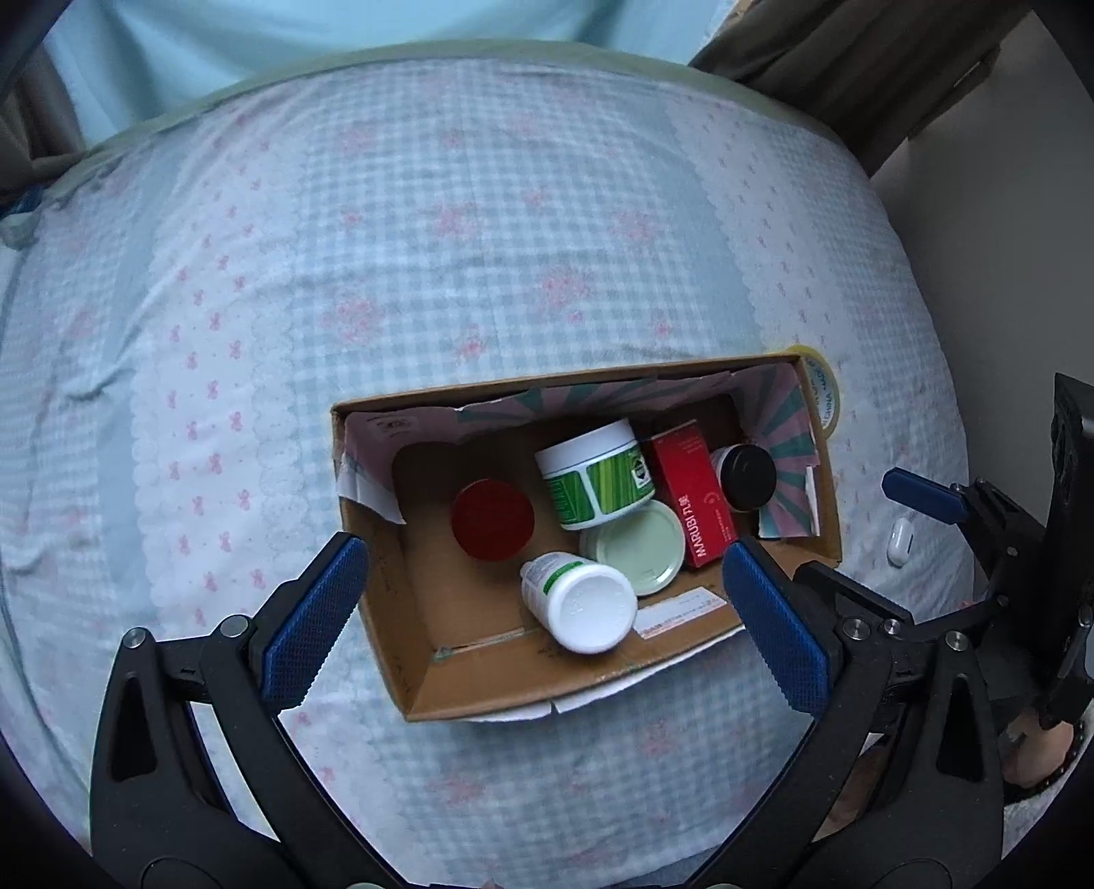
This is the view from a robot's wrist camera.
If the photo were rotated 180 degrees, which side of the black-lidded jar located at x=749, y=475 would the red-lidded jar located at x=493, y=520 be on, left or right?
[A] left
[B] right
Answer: B
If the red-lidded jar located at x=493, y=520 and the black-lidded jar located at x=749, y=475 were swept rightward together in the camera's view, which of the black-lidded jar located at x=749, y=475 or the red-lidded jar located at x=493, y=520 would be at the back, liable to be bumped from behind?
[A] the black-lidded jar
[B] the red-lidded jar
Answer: B
